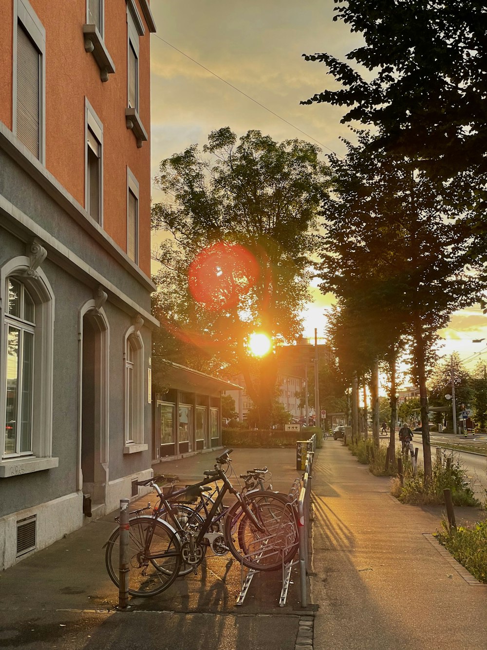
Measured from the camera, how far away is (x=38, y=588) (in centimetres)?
685

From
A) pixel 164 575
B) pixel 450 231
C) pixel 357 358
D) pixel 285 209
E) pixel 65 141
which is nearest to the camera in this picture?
pixel 164 575

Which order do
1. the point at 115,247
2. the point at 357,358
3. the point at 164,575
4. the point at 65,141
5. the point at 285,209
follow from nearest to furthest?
the point at 164,575 < the point at 65,141 < the point at 115,247 < the point at 357,358 < the point at 285,209

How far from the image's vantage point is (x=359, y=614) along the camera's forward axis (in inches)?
239

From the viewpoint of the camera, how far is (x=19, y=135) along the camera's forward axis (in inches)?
351

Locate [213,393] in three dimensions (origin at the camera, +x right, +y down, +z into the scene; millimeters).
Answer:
(-1746, 4003, 40812)

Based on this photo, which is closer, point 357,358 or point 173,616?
point 173,616

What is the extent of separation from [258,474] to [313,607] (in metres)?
2.23

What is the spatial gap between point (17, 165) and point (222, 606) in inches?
214

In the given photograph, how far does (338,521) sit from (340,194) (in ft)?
24.7

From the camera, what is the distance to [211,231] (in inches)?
1543

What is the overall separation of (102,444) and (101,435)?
0.16 m

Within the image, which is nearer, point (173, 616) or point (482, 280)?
point (173, 616)

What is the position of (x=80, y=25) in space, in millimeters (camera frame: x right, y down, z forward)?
(-2664, -4875, 11414)

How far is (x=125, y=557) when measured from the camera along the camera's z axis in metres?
6.05

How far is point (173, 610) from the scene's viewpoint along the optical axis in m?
6.07

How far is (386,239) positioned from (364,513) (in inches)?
236

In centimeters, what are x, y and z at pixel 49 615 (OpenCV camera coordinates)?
(-164, 246, 594)

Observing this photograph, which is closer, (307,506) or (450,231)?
(307,506)

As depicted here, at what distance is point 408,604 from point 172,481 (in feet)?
10.2

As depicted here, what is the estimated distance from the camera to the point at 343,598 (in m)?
6.63

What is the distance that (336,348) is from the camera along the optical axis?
3169cm

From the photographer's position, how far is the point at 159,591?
254 inches
